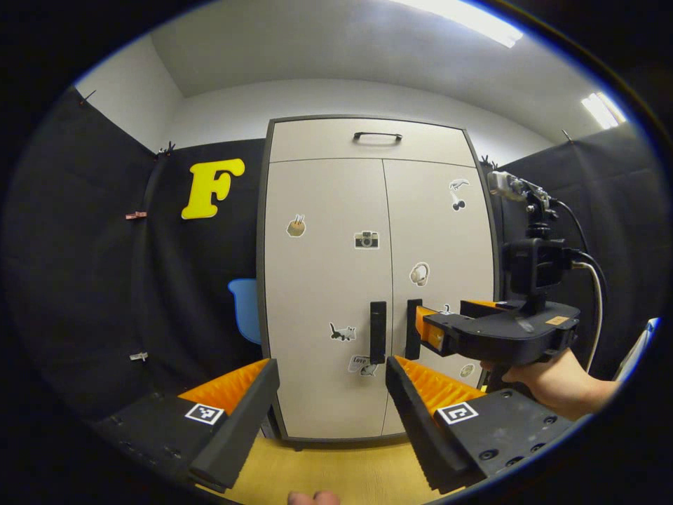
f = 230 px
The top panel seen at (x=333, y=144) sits 48.7 centimeters from the camera.
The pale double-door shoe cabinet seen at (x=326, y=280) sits 45.7 centimeters from the camera.
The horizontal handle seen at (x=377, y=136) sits 48.8 centimeters from the camera.
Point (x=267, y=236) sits 46.3 centimeters from the camera.
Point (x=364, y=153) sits 48.4 centimeters from the camera.
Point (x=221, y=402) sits 7.8 centimeters from the camera.
